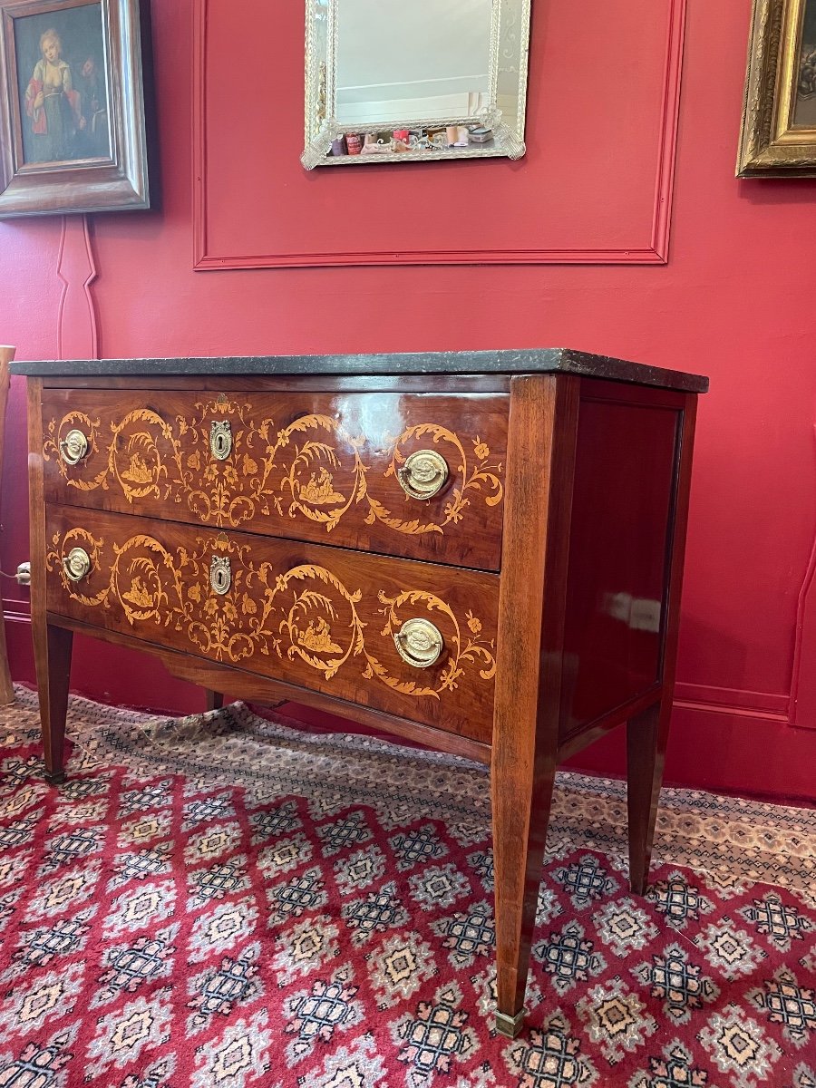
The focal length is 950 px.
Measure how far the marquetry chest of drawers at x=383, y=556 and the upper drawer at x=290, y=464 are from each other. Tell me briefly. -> Looks like 25 cm.
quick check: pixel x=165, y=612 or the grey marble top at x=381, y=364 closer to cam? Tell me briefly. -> Going with the grey marble top at x=381, y=364.
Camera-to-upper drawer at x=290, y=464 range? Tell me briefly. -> Maybe 166 cm.
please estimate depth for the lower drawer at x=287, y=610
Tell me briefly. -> Roughly 170 cm.
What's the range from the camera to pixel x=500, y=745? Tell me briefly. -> Around 145 cm.
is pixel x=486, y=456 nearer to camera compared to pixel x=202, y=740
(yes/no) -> Yes.
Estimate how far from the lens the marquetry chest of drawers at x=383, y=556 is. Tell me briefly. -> Depth: 156 cm.
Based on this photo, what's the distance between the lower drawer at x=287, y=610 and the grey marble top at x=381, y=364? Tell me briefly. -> Approximately 48 cm.
